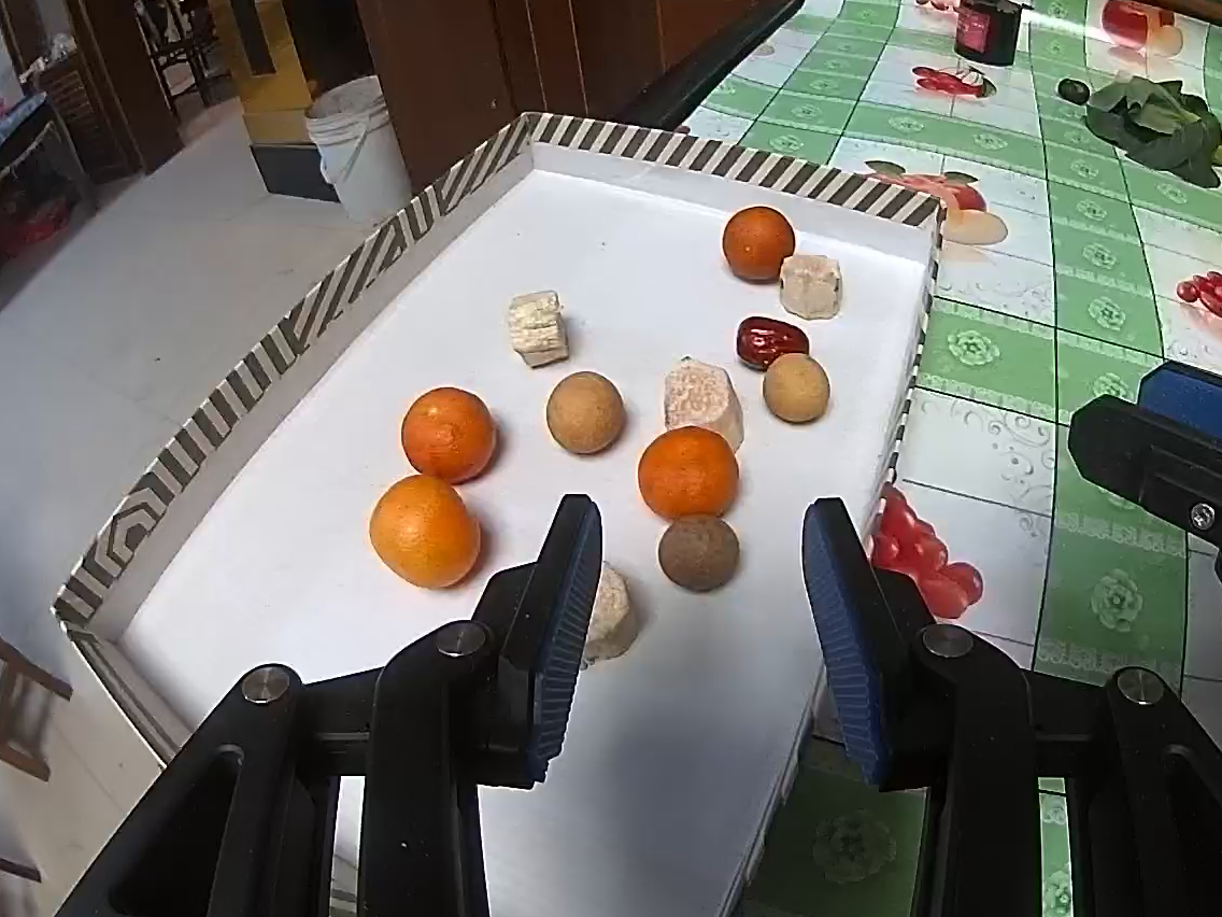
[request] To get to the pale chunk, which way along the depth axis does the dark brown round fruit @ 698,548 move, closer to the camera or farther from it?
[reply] Farther
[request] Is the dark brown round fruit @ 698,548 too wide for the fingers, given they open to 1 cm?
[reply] Yes
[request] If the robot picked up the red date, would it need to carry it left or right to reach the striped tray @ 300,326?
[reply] Left
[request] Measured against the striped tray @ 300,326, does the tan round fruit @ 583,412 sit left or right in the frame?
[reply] Right
